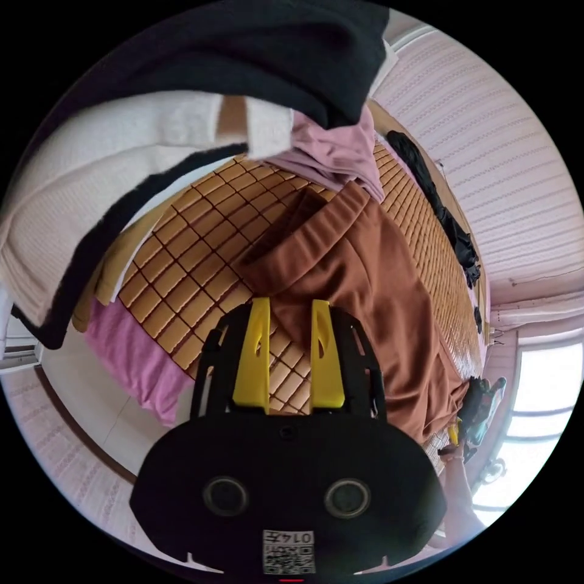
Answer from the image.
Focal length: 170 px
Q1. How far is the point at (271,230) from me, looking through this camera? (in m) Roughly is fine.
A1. 0.25

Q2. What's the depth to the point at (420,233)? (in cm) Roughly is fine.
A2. 47

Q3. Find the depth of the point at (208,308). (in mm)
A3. 209

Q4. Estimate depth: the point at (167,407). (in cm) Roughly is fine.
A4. 17

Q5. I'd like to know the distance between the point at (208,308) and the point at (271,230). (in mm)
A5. 148

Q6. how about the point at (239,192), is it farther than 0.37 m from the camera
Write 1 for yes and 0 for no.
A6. 0

